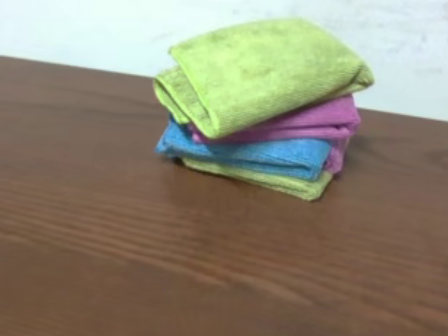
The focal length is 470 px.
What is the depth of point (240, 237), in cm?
38.1
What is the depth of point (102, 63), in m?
0.696
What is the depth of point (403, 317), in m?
0.322
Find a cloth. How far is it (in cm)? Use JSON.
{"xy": [261, 67], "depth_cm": 39.4}
